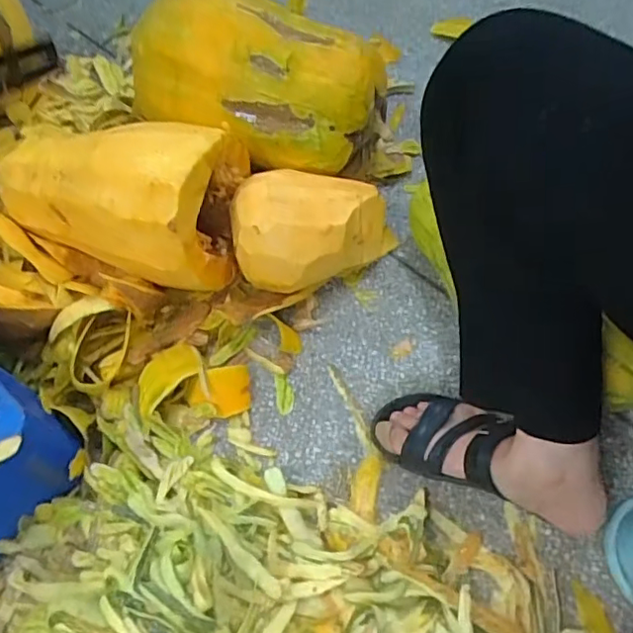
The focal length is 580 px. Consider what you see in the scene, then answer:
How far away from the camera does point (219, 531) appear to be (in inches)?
21.98

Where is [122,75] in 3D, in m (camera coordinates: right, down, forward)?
(-0.291, -0.361, 0.862)

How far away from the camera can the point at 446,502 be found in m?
0.602

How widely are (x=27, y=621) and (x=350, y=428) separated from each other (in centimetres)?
36.1

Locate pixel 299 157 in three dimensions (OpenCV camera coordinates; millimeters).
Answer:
(-20, -184, 668)

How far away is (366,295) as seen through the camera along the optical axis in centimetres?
72.1

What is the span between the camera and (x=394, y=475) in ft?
2.026

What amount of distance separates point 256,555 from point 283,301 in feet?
0.930

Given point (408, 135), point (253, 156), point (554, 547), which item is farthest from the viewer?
point (408, 135)

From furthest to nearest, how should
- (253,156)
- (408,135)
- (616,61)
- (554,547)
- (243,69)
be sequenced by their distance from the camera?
(408,135)
(253,156)
(243,69)
(554,547)
(616,61)

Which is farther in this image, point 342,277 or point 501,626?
point 342,277

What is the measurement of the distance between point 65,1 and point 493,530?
106.1 cm

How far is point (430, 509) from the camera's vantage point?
1.962 feet

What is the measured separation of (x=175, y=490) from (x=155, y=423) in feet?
0.250

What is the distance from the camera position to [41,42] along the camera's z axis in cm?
74.4

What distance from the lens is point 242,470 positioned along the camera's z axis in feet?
2.048

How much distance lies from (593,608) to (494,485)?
5.81 inches

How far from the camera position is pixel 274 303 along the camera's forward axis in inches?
27.59

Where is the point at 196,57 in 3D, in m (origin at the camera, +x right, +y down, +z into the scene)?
(-0.135, -0.291, 0.646)

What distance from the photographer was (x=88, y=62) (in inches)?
34.43

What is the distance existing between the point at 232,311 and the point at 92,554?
0.287 meters

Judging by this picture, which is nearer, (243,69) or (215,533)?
(215,533)

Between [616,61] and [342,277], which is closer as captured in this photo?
[616,61]
